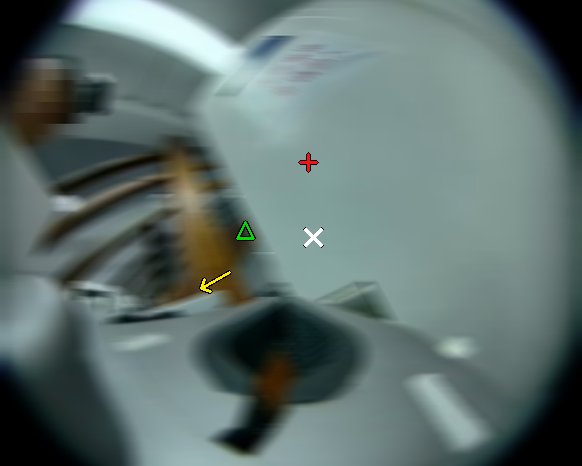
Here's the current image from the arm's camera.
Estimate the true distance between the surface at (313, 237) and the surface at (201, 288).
around 44.2 centimeters
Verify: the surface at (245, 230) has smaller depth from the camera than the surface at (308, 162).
no
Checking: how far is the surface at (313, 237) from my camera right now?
around 21.1 centimeters
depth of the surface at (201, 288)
around 40.9 centimeters
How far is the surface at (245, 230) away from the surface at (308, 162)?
around 80.4 centimeters
